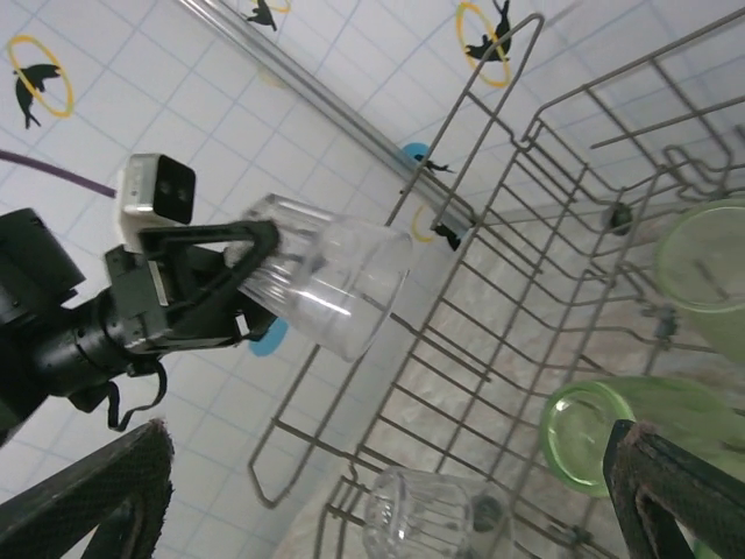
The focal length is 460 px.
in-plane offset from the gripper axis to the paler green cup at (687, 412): Right by 172 millimeters, down by 107 millimeters.
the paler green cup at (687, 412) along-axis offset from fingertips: 129 millimeters.
